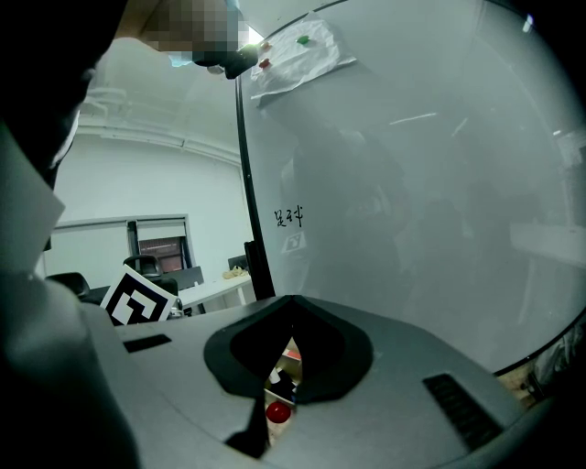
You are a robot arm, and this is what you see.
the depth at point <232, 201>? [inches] Around 94.4 in.
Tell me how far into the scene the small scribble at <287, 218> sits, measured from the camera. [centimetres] It's about 19.6 cm away.
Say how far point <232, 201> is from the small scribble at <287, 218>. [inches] ~99.4 in
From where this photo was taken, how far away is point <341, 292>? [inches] I'd estimate 6.5 in.
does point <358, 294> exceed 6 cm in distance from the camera yes
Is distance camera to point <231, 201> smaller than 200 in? yes
